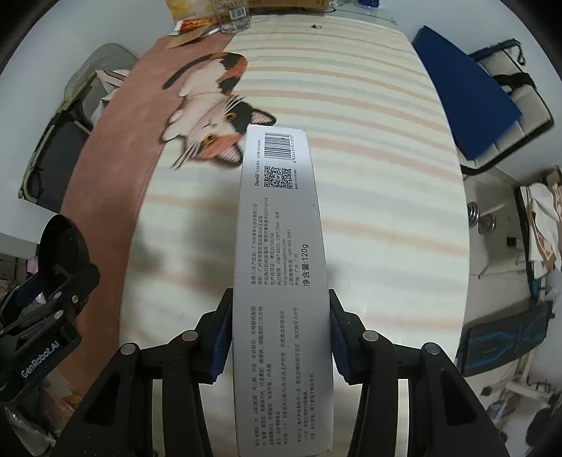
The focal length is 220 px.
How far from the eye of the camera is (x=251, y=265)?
0.331 ft

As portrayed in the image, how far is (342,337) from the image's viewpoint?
80mm

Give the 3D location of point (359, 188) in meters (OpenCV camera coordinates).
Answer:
(0.088, -0.055, 0.222)

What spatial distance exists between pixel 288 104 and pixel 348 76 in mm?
120

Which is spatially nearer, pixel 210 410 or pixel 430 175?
pixel 210 410

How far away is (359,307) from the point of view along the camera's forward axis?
198 mm

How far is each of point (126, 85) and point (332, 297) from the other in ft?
1.95

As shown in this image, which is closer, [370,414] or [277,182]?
[370,414]

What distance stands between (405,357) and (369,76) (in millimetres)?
373

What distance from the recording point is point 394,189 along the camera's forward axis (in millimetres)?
218

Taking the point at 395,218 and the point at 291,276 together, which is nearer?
the point at 291,276

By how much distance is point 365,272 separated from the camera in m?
0.20

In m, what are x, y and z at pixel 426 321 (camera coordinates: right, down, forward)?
(0.164, 0.091, 0.188)

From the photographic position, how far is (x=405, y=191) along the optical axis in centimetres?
21.7

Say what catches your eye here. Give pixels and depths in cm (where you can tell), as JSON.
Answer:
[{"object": "long white carton", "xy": [281, 281], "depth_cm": 10.0}, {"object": "small dark scrap", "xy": [317, 26]}, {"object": "striped tablecloth", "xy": [369, 175], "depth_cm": 22.4}]

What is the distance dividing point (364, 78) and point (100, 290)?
0.51 metres

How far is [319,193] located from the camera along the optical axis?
8.82 inches

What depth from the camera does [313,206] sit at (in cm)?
12.0
